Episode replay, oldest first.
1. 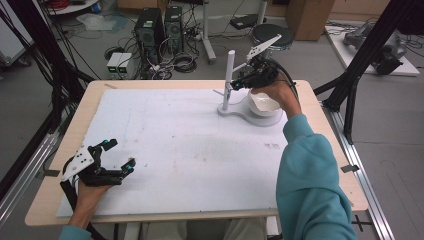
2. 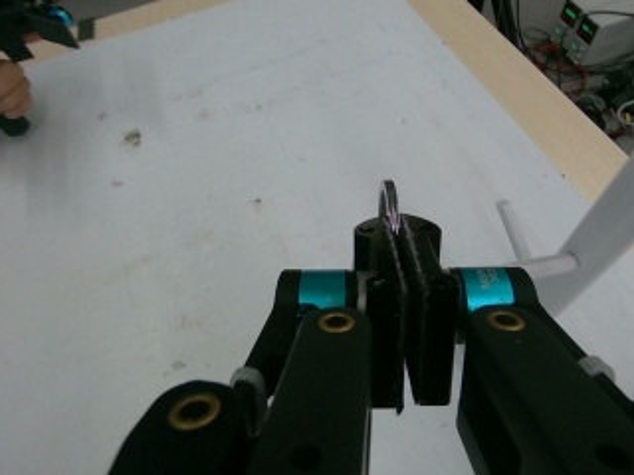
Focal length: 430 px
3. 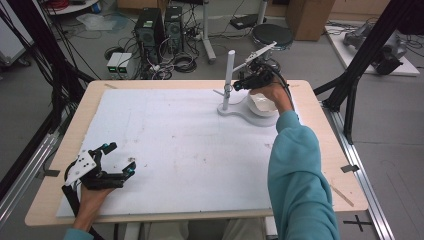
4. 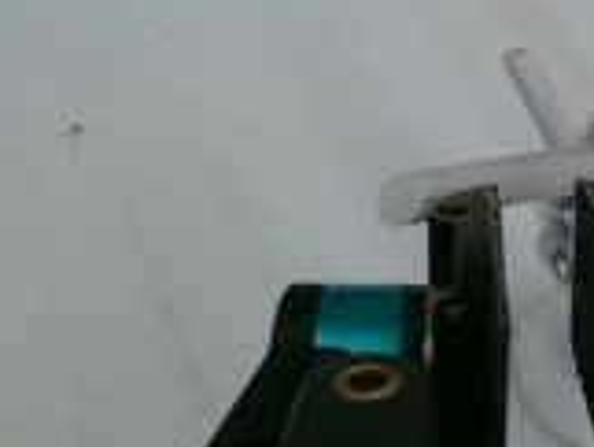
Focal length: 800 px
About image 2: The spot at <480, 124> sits 39.2 centimeters from the camera.
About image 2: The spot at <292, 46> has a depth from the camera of 48.4 centimeters.
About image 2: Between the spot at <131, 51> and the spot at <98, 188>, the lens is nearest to the spot at <98, 188>.
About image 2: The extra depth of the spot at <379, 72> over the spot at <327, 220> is 8.6 centimeters.
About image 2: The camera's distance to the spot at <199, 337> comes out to 32.3 centimeters.
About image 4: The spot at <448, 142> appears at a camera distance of 30.1 centimeters.
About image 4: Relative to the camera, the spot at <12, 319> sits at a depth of 31.1 centimeters.
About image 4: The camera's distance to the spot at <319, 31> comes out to 34.2 centimeters.
